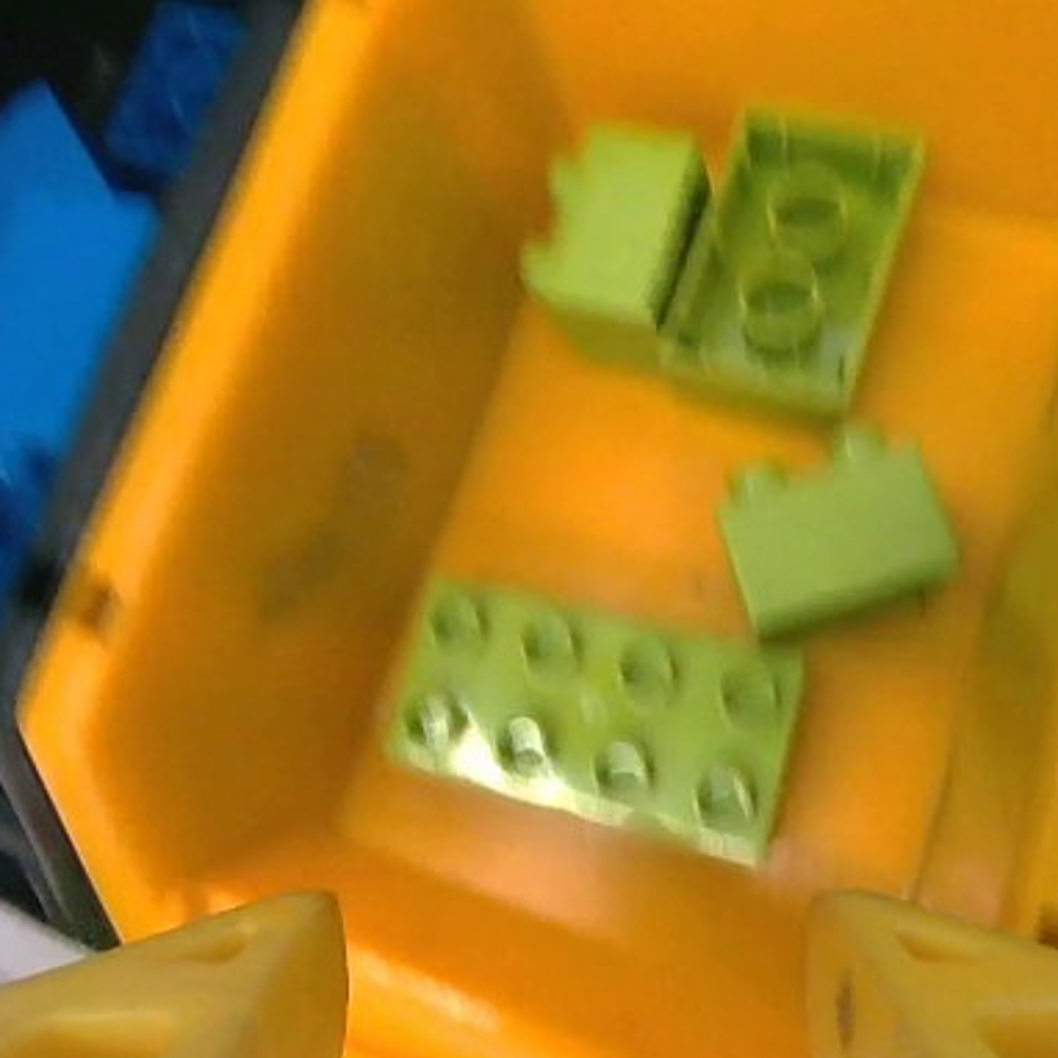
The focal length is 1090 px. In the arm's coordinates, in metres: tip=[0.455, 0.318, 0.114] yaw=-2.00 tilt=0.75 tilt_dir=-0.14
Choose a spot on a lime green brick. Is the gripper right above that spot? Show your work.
Lime green brick: pixel (607, 718)
Where the gripper would land: (713, 891)
Error right in the picture ≈ -0.012 m
Error up in the picture ≈ 0.027 m
Picture right, in the arm's axes = (cos(yaw), sin(yaw)) = (cos(-2.00), sin(-2.00)) = (-0.416, -0.909)
Picture up, in the arm's axes = (-sin(yaw), cos(yaw)) = (0.909, -0.416)
Move = error right × picture right + error up × picture up = -0.012 × (-0.416, -0.909) + 0.027 × (0.909, -0.416) = (0.030, 0.000) m
Target = tip + move = (0.455, 0.318) + (0.030, 0.000) = (0.485, 0.318) m
Distance to move = √(0.030² + 0.000²) = 0.030 m
Lined up (within 0.02 m)? 0.030 ≥ 0.02, so no
